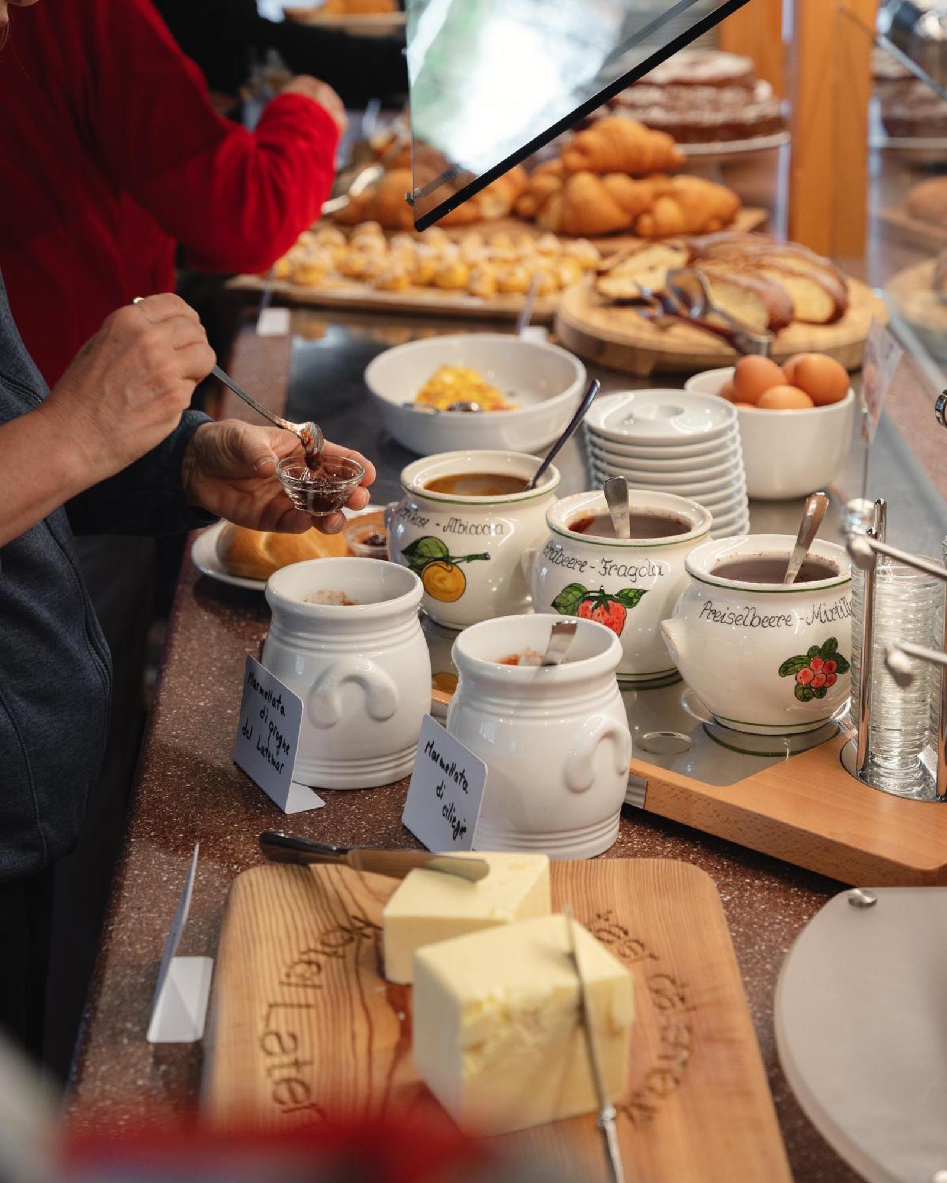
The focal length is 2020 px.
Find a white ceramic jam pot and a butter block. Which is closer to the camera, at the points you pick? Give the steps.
White ceramic jam pot: pixel (542, 736), depth ≈ 117.4 cm
Butter block: pixel (518, 1024), depth ≈ 96.5 cm
Comparison: 96.5 < 117.4
Closer: butter block
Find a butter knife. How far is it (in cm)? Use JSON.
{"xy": [366, 857], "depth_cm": 111.5}
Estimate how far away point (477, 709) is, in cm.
119.2
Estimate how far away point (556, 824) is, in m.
1.191
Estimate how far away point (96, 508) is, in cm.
157.4
